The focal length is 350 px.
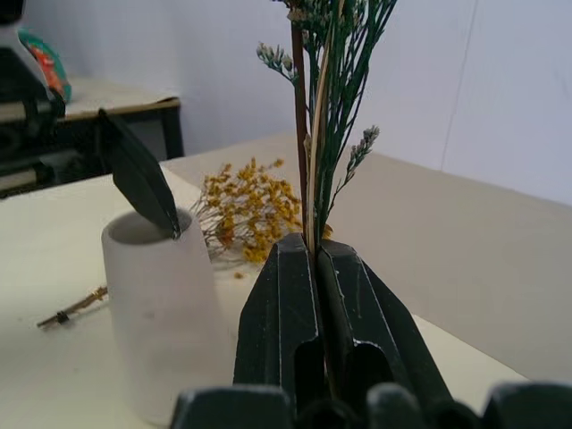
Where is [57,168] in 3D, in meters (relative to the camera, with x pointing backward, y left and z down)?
(-0.168, 0.108, -0.022)

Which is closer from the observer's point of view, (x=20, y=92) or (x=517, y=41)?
(x=20, y=92)

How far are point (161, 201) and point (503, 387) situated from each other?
0.14 meters

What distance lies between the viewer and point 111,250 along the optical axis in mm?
192

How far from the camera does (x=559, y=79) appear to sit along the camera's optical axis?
50.3 centimetres

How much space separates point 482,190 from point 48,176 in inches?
25.87

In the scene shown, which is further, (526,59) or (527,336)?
(526,59)

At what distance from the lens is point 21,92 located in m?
0.14

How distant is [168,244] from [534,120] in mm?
589

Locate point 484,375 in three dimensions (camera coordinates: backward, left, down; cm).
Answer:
(-27.8, -16.1, 13.0)

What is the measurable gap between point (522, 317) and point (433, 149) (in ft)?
1.34

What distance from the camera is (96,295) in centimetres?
34.3

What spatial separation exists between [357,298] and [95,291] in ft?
1.14

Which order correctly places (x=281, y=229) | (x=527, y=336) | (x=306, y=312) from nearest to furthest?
(x=306, y=312)
(x=527, y=336)
(x=281, y=229)

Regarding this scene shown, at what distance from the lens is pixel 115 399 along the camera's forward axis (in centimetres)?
25.6

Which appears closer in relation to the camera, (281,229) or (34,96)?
(34,96)

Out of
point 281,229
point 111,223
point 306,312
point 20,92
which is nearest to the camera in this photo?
point 306,312

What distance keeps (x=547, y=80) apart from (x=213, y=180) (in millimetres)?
506

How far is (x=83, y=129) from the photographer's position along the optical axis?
16.6 centimetres

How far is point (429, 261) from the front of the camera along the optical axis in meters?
0.42

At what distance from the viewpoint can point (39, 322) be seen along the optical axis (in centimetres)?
32.8

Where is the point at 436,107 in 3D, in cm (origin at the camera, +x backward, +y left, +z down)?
(-64.6, -28.4, -19.5)

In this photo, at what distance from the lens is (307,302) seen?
0.213ft
